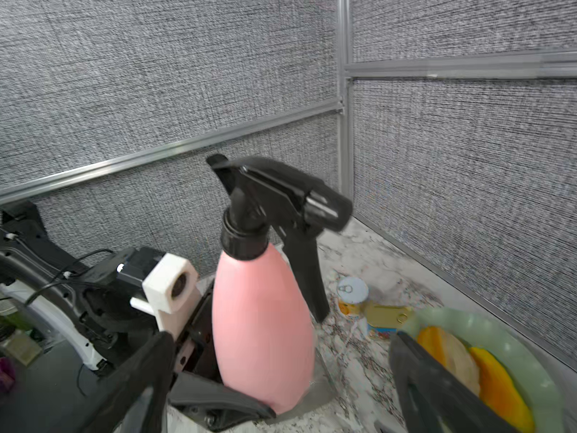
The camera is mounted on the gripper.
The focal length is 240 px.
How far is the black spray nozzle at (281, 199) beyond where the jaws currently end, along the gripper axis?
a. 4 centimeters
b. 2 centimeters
a
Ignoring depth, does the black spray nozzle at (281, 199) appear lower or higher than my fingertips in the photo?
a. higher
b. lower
a
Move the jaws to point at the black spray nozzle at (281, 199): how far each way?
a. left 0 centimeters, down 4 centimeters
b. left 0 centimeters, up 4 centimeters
b
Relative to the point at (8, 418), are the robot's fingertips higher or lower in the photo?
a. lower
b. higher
b
